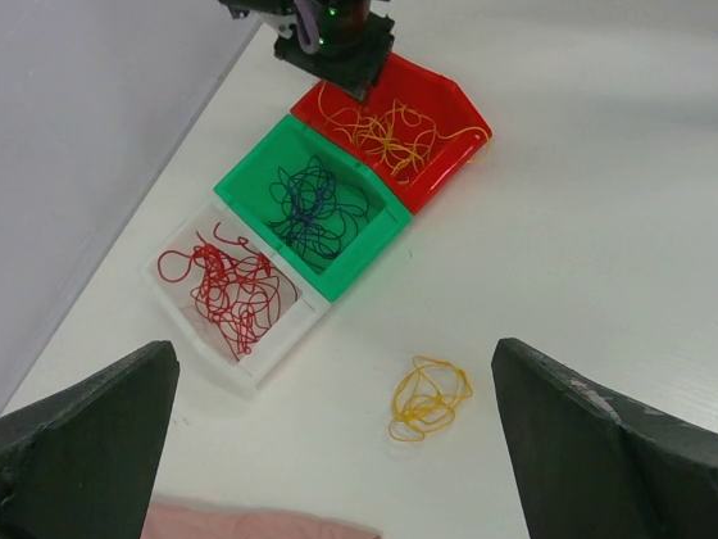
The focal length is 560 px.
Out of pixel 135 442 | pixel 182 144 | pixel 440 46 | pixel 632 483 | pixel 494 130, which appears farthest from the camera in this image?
pixel 182 144

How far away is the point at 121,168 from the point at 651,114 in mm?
634

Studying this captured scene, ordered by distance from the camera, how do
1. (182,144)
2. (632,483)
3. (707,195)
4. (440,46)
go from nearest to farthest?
(632,483)
(707,195)
(440,46)
(182,144)

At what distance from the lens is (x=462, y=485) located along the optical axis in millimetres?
468

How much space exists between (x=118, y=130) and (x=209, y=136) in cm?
11.7

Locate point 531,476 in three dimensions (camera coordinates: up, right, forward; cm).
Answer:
(-4.5, 3.7, 12.1)

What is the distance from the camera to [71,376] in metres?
0.661

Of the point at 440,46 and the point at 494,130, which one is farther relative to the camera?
the point at 440,46

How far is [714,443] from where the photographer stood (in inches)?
3.15

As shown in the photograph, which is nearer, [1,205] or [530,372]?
[530,372]

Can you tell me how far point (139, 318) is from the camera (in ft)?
2.180

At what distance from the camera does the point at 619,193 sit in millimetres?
530

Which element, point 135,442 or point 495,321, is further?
point 495,321

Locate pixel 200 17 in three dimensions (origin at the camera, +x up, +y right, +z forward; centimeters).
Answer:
(35.1, -22.1, 76.7)

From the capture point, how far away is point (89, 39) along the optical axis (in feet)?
2.128

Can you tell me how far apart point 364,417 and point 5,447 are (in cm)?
46.2

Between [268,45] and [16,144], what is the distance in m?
0.365

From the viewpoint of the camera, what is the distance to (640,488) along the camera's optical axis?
77 millimetres

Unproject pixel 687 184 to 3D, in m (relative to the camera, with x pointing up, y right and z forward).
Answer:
(0.078, 0.299, 0.513)

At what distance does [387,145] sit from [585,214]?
0.214 metres

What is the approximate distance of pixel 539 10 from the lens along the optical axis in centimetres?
65.6

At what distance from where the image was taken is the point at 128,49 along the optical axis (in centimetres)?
69.5

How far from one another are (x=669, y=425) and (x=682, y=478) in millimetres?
23
